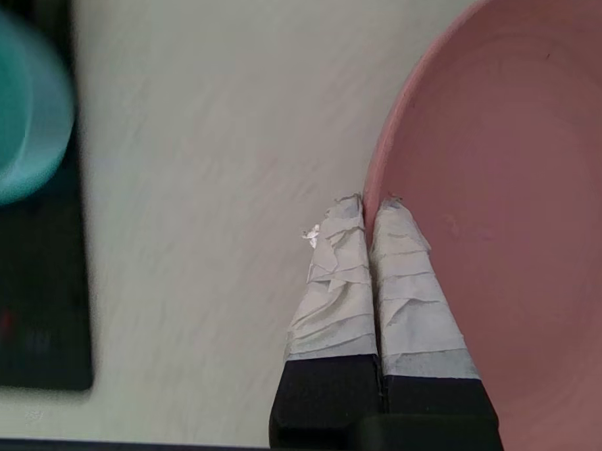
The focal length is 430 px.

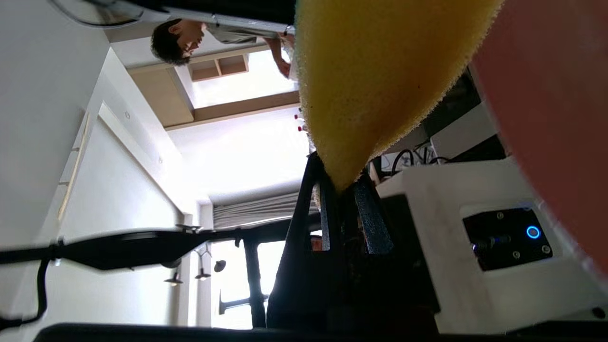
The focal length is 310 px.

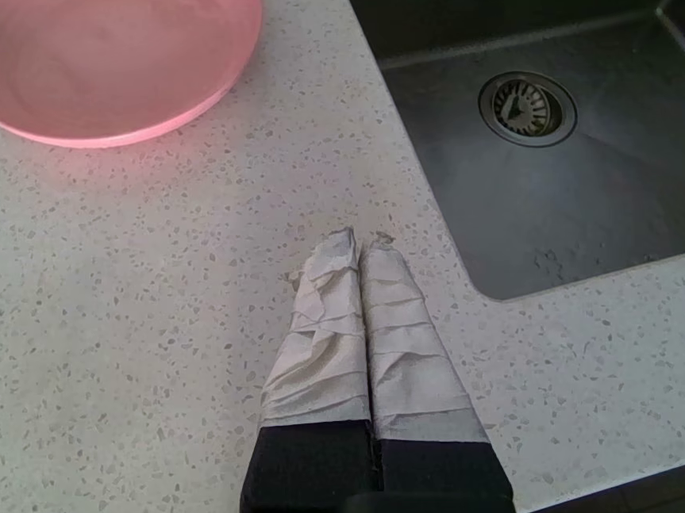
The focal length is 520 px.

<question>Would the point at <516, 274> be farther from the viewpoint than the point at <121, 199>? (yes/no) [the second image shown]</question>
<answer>No.</answer>
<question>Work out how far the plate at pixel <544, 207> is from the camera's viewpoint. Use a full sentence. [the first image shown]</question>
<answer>The depth of the plate at pixel <544, 207> is 7.5 inches.</answer>
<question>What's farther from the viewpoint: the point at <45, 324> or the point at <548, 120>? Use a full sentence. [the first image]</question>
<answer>Out of the point at <45, 324> and the point at <548, 120>, the one further from the camera is the point at <45, 324>.</answer>
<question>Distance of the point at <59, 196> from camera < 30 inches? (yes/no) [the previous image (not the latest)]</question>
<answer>No.</answer>
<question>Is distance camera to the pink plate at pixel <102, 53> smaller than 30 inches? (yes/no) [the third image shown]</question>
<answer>Yes.</answer>
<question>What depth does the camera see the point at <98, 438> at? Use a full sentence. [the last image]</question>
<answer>The point at <98, 438> is at a depth of 9.3 inches.</answer>
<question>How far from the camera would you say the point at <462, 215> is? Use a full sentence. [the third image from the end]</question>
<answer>The point at <462, 215> sits 6.9 inches from the camera.</answer>
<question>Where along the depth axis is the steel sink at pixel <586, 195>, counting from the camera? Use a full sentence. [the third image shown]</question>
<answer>Relative to the camera, the steel sink at pixel <586, 195> sits at a depth of 23.2 inches.</answer>
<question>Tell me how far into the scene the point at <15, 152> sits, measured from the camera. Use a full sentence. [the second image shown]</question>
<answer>The scene depth at the point at <15, 152> is 70.1 inches.</answer>
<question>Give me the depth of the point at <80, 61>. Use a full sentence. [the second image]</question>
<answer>The scene depth at the point at <80, 61> is 91.9 inches.</answer>
